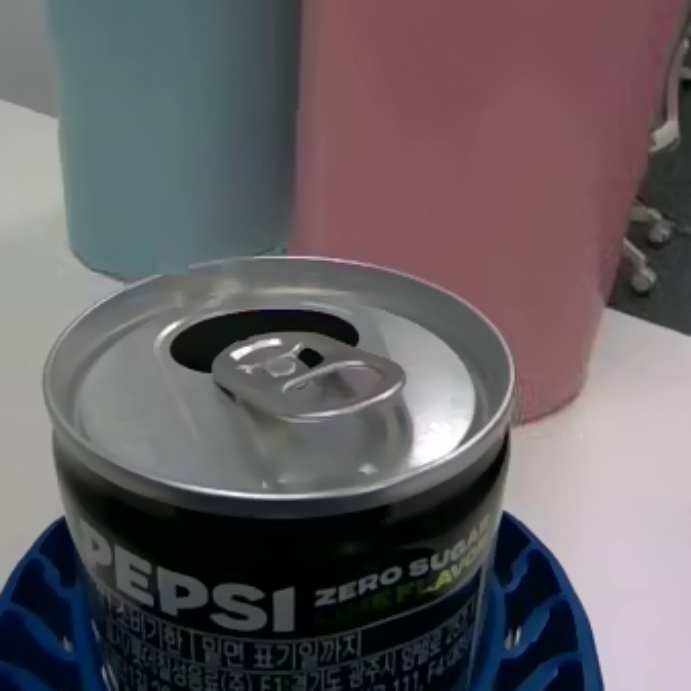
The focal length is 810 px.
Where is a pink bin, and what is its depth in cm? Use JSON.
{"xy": [491, 85], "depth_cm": 28.0}
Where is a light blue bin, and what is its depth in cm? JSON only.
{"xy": [175, 11], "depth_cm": 37.8}
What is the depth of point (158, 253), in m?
0.438
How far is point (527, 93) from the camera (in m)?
0.280
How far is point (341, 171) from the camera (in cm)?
32.4
